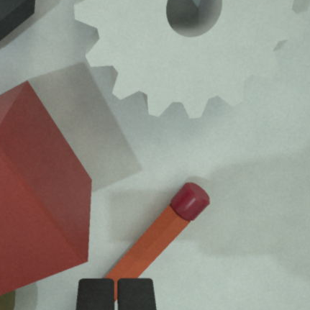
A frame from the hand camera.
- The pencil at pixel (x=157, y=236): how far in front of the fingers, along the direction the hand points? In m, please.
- 0.017 m
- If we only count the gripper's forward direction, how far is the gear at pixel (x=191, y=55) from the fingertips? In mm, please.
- 8 mm
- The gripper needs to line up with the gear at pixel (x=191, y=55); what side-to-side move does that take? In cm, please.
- Right 1.7 cm
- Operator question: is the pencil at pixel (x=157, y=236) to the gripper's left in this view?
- No
